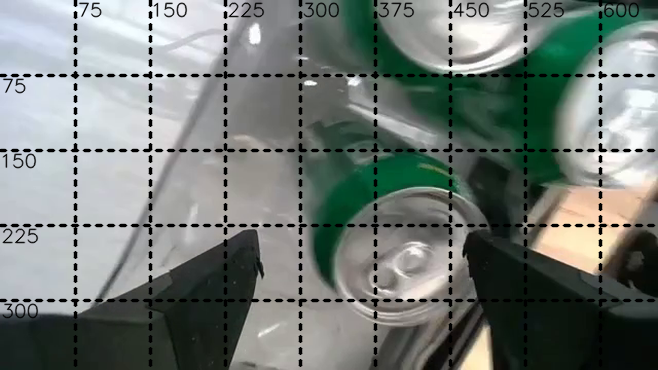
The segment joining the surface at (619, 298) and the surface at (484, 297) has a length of 4 centimeters.
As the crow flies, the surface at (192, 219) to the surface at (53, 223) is 9 centimeters.
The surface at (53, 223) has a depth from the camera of 21 centimeters.
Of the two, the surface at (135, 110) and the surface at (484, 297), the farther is the surface at (135, 110).
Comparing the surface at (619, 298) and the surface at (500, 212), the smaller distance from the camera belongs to the surface at (619, 298).
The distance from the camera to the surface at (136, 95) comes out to 20 centimeters.
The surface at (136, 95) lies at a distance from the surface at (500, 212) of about 27 centimeters.
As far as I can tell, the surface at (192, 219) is 23 centimeters from the camera.
